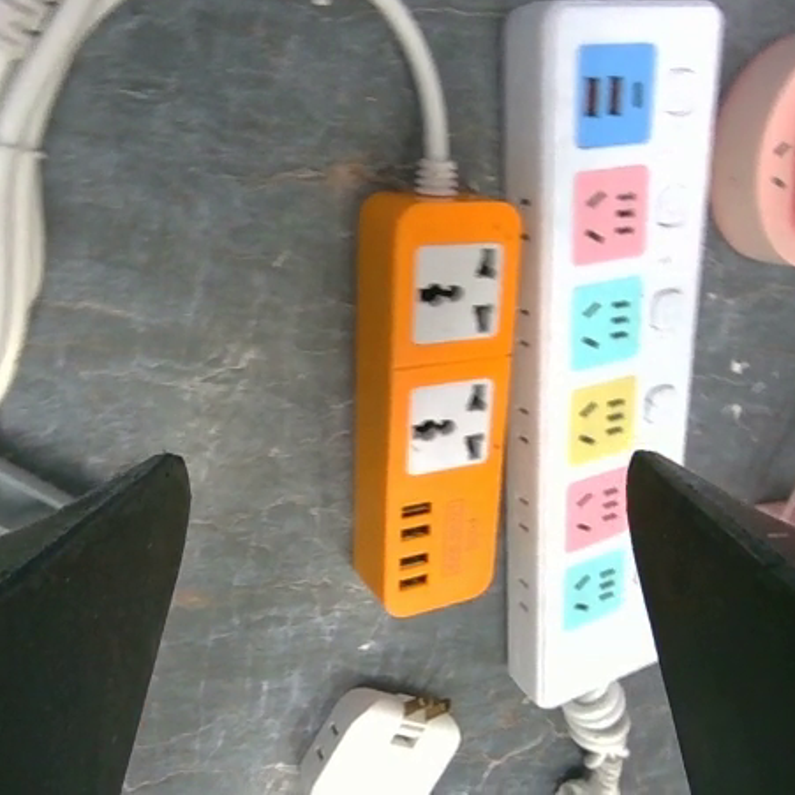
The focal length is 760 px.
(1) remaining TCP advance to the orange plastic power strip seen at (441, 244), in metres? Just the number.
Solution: 0.114
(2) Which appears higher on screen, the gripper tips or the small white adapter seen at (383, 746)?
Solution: the gripper tips
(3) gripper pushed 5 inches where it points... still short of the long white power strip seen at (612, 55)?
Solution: yep
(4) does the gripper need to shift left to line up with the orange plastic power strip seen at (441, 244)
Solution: nope
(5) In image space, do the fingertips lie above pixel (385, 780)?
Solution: yep
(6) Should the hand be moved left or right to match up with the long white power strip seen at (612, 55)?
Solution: right
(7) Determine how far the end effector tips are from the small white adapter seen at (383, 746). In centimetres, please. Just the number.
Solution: 23.7
